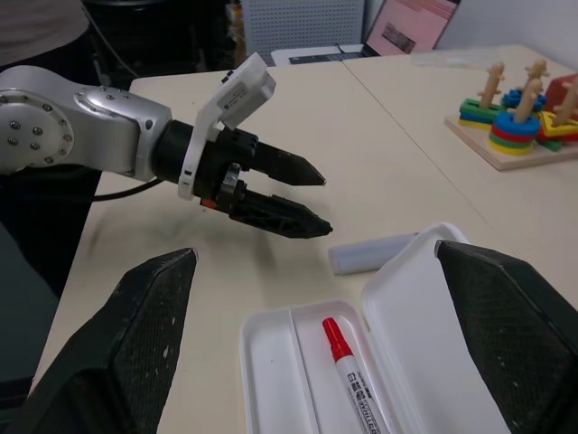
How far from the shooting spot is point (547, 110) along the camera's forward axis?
19.06 inches

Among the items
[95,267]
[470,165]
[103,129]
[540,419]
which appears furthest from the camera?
[470,165]

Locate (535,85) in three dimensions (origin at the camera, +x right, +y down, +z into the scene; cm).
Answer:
(27.6, -14.6, 38.8)

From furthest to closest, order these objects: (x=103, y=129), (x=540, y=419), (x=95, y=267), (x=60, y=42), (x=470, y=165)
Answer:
1. (x=60, y=42)
2. (x=470, y=165)
3. (x=95, y=267)
4. (x=103, y=129)
5. (x=540, y=419)

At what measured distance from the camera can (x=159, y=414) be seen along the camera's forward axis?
7.4 centimetres

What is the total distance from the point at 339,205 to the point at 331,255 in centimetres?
7.7

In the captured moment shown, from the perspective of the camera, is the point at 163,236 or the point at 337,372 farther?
the point at 163,236

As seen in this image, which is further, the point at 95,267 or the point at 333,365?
the point at 95,267

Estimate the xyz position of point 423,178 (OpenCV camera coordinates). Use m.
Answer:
(0.160, -0.045, 0.409)

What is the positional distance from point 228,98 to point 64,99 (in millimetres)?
107

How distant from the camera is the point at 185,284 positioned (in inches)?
3.74

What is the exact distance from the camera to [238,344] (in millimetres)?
256

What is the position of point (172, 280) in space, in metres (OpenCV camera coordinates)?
(-0.026, 0.015, 0.085)

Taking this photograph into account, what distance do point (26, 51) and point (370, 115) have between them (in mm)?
599

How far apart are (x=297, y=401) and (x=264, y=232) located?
0.16m

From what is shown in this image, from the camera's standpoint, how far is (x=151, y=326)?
0.232 ft

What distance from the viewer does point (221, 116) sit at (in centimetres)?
23.8

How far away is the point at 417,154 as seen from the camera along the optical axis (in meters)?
0.45

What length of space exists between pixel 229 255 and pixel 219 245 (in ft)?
0.06

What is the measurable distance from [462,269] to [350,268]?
208 millimetres

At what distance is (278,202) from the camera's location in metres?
0.26

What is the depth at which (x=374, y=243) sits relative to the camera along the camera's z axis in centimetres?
30.9

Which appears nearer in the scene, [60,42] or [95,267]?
[95,267]
